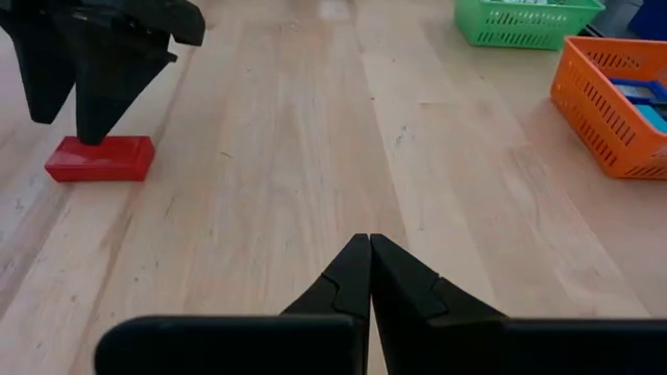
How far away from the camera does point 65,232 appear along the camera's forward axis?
22.0cm

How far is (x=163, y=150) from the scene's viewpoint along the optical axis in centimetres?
27.4

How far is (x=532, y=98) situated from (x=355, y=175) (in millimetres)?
230

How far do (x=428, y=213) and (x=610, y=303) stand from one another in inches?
4.87

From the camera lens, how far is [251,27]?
0.427 meters

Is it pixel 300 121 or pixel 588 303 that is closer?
pixel 588 303

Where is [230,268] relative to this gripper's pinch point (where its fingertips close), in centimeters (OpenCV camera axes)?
(-7.7, 3.1, 10.3)

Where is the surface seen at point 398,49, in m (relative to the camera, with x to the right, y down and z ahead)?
(0.075, -0.170, 0.412)

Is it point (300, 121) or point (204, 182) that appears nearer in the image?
point (204, 182)

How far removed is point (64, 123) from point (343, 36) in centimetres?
30.9

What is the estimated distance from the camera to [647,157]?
10.13 inches

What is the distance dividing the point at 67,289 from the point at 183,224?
0.237 ft

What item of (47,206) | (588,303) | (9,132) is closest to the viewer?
(588,303)

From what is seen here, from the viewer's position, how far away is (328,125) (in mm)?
309

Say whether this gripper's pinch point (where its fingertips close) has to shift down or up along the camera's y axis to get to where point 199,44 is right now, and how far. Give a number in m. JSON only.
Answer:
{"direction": "up", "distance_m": 0.108}

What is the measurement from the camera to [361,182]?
26.6cm

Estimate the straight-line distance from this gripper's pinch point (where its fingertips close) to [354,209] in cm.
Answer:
13.9

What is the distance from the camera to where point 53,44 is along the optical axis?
9.58 inches

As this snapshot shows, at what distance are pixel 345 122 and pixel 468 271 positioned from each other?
0.549 ft

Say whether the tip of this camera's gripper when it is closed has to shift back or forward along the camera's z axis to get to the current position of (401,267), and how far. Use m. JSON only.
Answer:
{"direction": "back", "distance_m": 0.029}

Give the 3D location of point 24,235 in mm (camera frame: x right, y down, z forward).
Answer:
(-201, 30, 216)

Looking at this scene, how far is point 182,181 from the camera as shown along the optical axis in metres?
0.254

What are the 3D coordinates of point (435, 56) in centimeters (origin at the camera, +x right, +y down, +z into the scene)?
(11.8, -15.9, 40.6)

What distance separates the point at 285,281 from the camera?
0.209 metres

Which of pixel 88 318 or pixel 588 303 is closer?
pixel 88 318

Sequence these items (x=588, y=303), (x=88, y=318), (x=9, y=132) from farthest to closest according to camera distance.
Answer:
(x=9, y=132), (x=588, y=303), (x=88, y=318)

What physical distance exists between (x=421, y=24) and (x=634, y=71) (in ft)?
0.809
